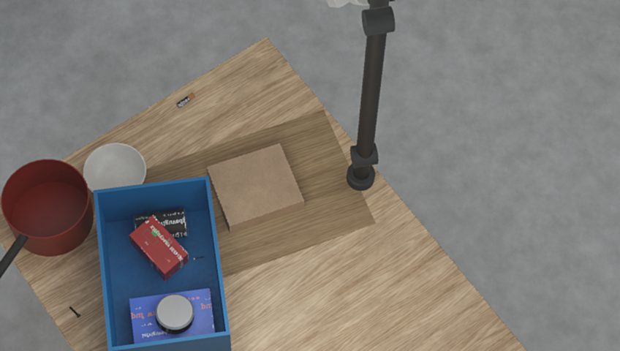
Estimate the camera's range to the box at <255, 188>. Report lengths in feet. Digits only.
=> 9.9
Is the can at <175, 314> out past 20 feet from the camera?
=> nope
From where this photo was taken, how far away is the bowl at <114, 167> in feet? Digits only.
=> 10.1
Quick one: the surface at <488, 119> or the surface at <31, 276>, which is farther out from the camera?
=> surface at <488, 119>
